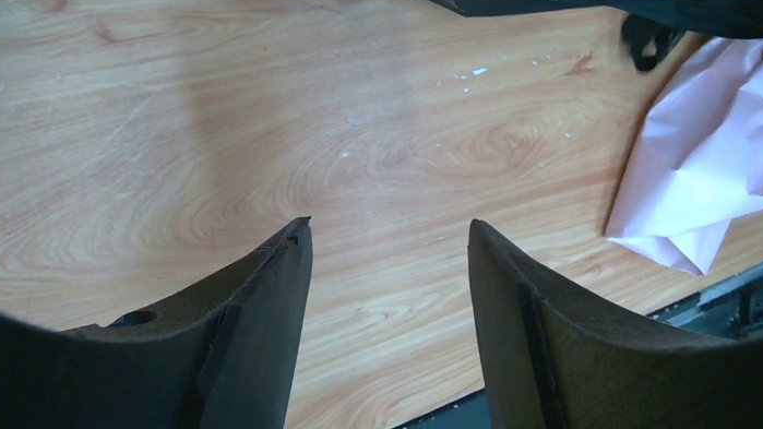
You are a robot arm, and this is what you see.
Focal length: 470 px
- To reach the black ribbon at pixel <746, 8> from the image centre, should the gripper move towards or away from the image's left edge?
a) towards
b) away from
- b
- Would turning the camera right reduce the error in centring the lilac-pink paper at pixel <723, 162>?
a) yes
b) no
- a
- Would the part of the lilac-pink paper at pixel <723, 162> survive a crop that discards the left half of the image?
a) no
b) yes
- b
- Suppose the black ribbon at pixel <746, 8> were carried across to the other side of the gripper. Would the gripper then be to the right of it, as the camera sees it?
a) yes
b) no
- a
